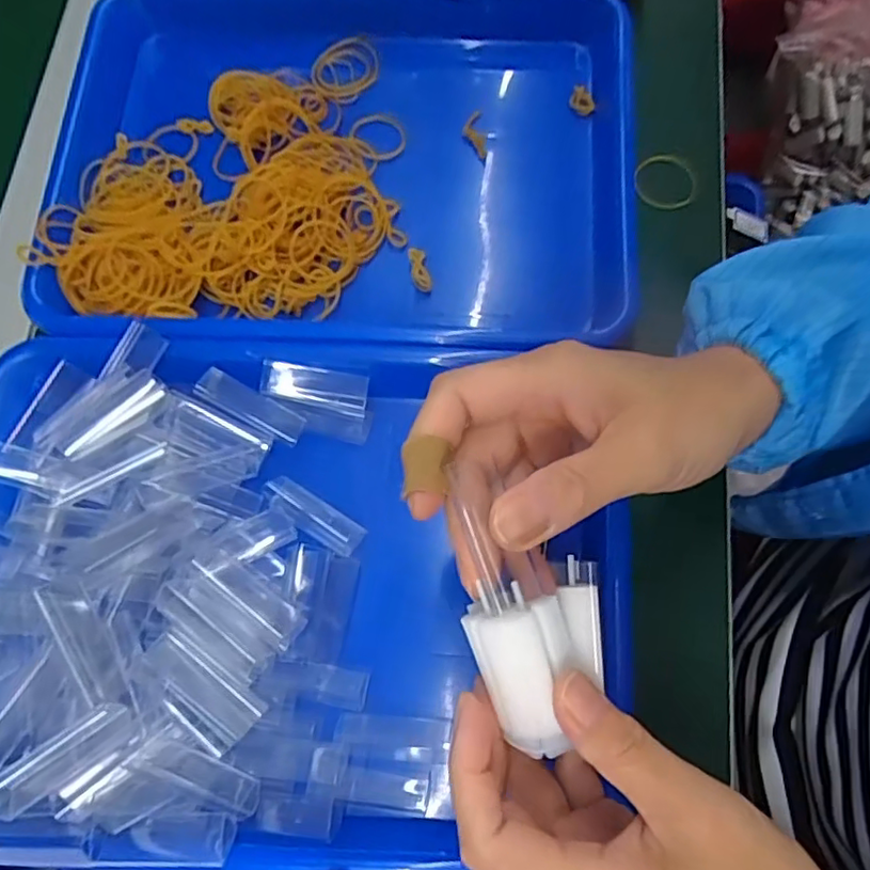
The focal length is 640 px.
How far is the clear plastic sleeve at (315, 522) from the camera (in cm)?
32.7
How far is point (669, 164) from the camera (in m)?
0.39
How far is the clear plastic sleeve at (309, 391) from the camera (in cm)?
33.6
